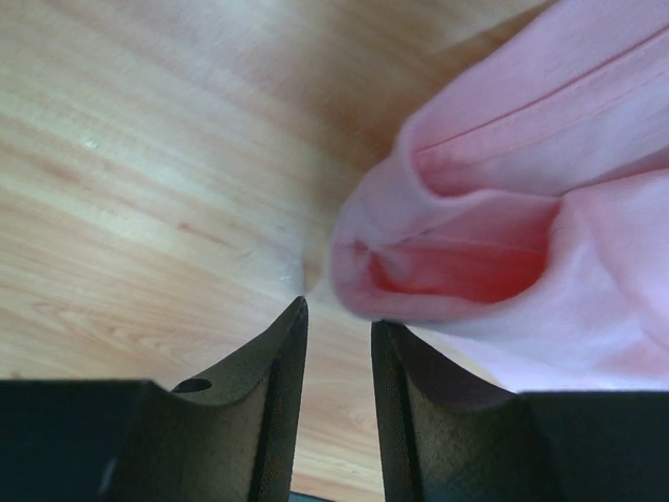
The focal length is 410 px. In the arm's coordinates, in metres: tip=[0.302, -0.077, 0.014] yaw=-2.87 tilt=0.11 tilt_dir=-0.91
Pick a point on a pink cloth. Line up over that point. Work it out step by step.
Pink cloth: at (507, 230)
Where the gripper would land: (339, 296)
Gap right in the image: about 0.050 m
Gap up in the image: about 0.039 m
Image right, in the arm's axes = (cos(yaw), sin(yaw)) = (cos(-2.87), sin(-2.87)) = (-0.963, -0.268)
Image up, in the arm's axes = (-sin(yaw), cos(yaw)) = (0.268, -0.963)
Move = gap right * image right + gap up * image up = 0.050 * (-0.963, -0.268) + 0.039 * (0.268, -0.963) = (-0.038, -0.051) m
Goal = tip + move = (0.302, -0.077) + (-0.038, -0.051) = (0.264, -0.128) m
Distance to move = sqrt((-0.038)^2 + (-0.051)^2) = 0.064 m
Already lined up (within 0.02 m)? 0.064 >= 0.02, so no
